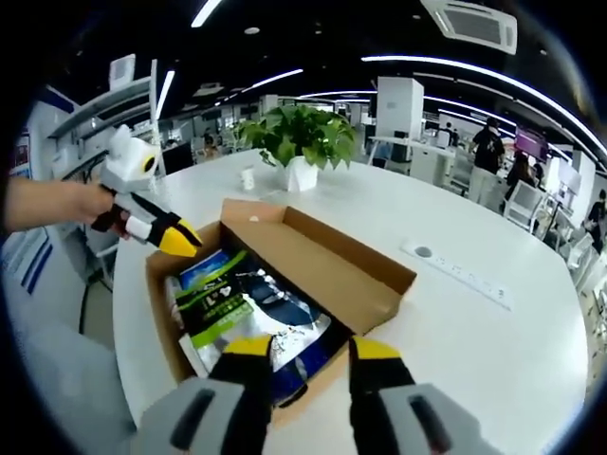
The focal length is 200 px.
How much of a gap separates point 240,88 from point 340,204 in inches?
266.78

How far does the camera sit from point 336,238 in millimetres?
349

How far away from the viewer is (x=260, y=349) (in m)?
0.092

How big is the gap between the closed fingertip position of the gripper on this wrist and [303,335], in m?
0.046

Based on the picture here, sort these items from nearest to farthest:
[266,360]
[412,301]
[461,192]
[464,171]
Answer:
1. [266,360]
2. [412,301]
3. [464,171]
4. [461,192]

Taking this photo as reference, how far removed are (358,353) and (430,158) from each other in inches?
123.33

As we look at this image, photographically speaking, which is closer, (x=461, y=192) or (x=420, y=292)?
(x=420, y=292)

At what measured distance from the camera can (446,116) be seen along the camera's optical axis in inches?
166.41

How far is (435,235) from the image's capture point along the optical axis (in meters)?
0.438

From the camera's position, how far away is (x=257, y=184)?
744 mm

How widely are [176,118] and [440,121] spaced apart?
827.8 cm

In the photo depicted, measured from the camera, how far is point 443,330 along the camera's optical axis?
0.758 feet

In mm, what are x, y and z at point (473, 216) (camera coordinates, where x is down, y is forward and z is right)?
(-100, 545, 592)

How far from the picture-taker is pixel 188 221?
1.679 ft

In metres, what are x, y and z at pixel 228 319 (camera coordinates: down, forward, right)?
(0.076, 0.176, -0.082)

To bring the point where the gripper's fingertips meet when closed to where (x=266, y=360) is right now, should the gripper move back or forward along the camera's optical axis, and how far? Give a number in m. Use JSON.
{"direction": "back", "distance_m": 0.044}

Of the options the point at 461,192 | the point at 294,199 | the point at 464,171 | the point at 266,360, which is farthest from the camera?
the point at 461,192

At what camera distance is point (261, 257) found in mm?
243

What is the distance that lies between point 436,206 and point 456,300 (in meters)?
0.435

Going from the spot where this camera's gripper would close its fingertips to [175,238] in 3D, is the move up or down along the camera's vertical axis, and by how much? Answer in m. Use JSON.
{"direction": "up", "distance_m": 0.062}

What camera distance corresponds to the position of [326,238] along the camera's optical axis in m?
0.363

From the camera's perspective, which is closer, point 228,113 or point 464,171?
point 464,171

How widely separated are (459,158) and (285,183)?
2803 mm

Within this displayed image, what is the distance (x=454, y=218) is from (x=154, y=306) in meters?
0.756

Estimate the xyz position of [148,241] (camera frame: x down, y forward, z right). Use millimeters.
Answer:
(-3, 178, -191)

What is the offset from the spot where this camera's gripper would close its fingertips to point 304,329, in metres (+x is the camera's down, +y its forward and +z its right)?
(0.021, 0.039, -0.017)

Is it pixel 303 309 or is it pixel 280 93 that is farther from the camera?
pixel 280 93
